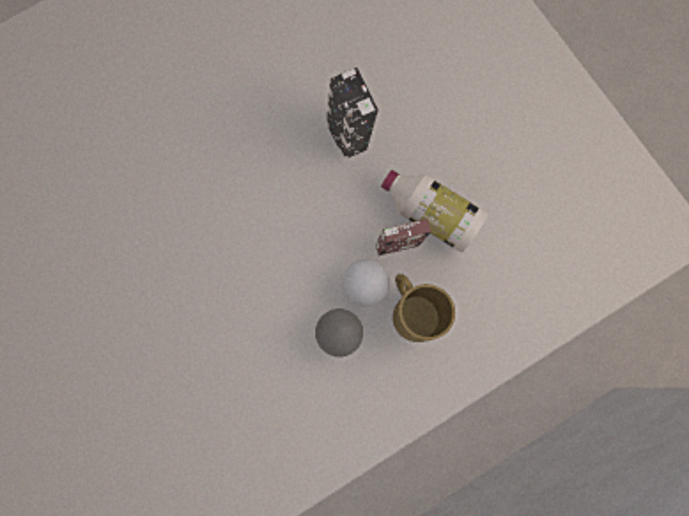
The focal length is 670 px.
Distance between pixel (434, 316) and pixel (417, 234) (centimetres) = 14 cm
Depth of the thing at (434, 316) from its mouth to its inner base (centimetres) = 8 cm
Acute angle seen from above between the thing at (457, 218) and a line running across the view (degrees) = 33 deg
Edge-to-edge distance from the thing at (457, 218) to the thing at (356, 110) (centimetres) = 5 cm
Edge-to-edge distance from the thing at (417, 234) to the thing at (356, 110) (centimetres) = 14 cm
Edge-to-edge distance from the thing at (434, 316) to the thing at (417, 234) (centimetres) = 4 cm
